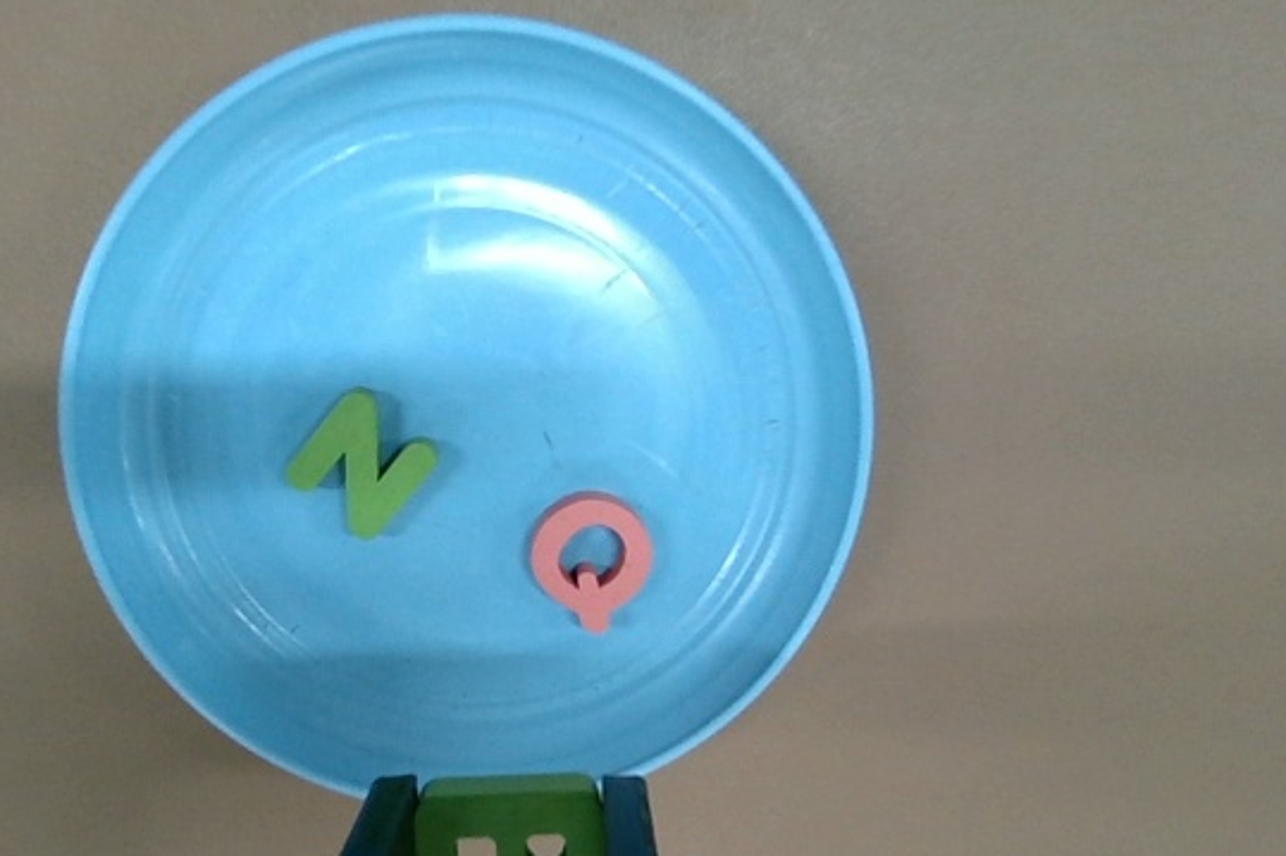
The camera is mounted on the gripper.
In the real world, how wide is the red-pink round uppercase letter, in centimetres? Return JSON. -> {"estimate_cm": 3.3}
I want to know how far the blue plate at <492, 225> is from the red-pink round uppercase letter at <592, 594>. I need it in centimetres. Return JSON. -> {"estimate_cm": 10.0}
